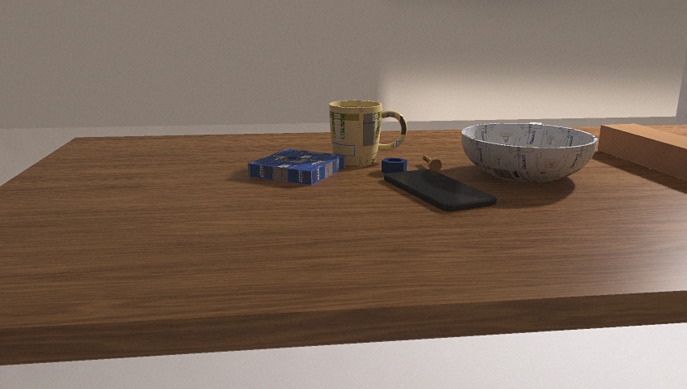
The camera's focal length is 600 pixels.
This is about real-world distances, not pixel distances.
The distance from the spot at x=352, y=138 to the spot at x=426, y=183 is 156 mm.
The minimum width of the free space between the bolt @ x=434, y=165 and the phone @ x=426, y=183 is 13 mm.
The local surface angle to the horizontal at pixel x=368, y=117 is 88°.
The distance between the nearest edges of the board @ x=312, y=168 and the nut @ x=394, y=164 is 57 mm.
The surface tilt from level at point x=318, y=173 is 89°.
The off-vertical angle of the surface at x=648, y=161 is 0°.
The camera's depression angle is 17°.
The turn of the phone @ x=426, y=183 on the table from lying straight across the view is 66°.
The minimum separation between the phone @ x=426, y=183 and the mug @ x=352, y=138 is 79 mm.
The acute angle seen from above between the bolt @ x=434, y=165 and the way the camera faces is 10°.
